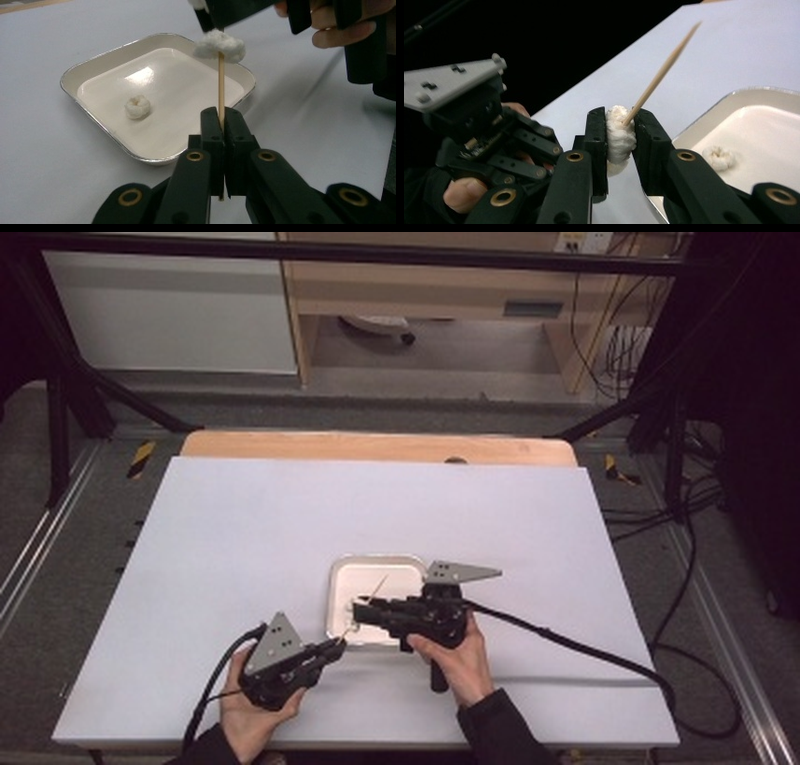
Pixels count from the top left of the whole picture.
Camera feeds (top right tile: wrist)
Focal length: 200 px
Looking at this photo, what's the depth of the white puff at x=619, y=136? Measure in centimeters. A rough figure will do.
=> About 9 cm.
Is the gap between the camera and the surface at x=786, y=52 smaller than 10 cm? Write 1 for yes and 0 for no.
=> 0
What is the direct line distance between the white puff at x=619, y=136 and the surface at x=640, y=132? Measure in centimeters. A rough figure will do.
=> About 1 cm.
